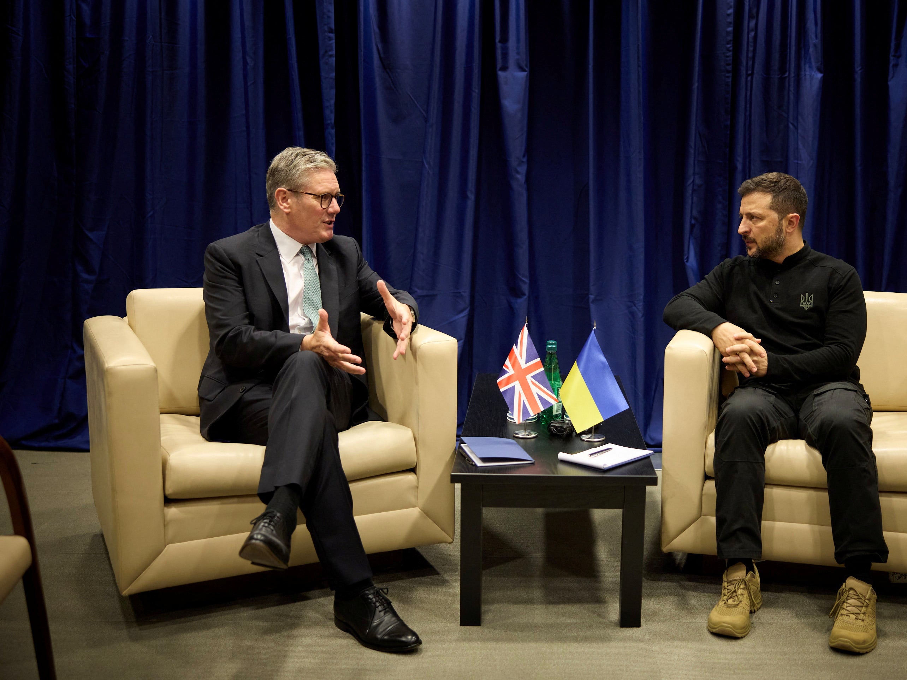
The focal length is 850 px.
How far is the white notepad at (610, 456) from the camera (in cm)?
220.5
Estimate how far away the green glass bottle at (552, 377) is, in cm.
261.3
